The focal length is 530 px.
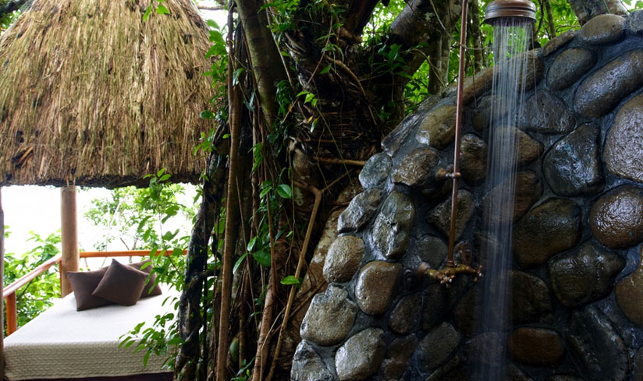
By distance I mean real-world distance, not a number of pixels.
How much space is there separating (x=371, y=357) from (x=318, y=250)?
0.56m

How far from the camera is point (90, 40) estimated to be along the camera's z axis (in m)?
3.28

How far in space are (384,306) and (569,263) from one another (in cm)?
60

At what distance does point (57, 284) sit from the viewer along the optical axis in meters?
6.63

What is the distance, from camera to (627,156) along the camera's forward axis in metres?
1.49

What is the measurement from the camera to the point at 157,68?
3228 millimetres

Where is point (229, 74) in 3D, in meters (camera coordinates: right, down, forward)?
(-0.38, -0.49, 2.24)

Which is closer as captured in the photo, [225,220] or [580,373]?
[580,373]

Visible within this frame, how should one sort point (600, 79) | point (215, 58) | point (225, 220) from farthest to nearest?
point (215, 58) → point (225, 220) → point (600, 79)

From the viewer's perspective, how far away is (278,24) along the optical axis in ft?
6.10

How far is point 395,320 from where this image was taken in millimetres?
1560

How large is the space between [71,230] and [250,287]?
3.57 meters

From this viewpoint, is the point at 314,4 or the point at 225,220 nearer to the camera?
the point at 314,4

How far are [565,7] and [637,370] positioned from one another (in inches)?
75.4

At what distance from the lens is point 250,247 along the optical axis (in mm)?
2039

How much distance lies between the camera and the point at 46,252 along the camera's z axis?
21.7 ft

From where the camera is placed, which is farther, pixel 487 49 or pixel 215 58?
pixel 215 58

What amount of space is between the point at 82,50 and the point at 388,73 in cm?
208

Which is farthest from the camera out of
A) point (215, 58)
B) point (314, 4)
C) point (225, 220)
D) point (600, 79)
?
point (215, 58)

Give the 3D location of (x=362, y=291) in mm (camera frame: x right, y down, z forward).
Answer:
(121, 292, 1544)

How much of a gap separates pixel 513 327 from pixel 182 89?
2347 millimetres

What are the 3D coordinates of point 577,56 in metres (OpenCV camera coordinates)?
(0.80, -0.42, 1.60)

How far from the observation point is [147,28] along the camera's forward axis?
3.32 m
